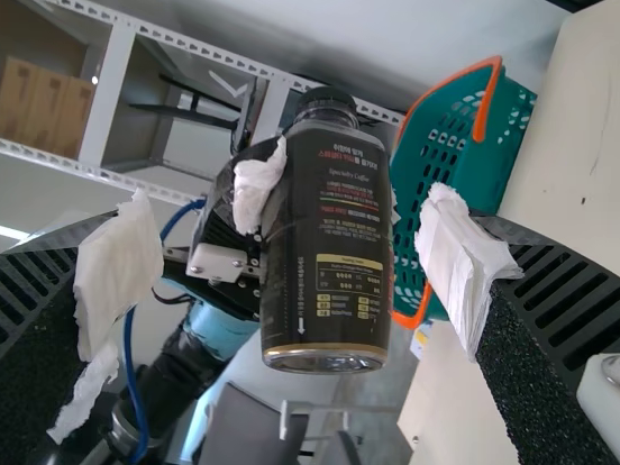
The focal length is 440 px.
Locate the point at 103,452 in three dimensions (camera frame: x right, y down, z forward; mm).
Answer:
(-196, 209, 425)

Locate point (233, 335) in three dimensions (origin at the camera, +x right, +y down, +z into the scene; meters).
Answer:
(-0.065, 0.086, 0.375)

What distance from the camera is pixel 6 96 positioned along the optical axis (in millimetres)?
1055

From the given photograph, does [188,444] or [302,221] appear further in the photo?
[188,444]

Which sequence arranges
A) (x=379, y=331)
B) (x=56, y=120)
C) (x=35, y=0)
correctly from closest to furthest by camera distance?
(x=379, y=331), (x=56, y=120), (x=35, y=0)

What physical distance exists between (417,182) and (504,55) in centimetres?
27.9

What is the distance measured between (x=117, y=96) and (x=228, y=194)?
947 mm

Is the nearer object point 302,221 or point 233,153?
point 302,221

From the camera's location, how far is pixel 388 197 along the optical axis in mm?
243

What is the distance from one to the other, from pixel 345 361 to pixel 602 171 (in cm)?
34.4

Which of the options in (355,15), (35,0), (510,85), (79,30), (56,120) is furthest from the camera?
(79,30)

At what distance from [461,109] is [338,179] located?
0.595 meters

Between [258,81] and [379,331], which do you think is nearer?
[379,331]

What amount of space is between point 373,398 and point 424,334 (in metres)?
1.247

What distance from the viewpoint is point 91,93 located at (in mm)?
1079

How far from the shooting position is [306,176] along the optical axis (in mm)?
227

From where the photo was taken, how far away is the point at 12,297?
0.261 ft

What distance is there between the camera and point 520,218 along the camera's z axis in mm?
502

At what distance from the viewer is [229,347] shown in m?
0.395

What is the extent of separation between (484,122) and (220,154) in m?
1.532

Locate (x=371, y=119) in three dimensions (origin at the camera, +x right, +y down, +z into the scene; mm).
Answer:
(185, -341, 1321)

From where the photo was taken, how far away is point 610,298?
0.076 metres

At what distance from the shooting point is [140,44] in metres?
1.109
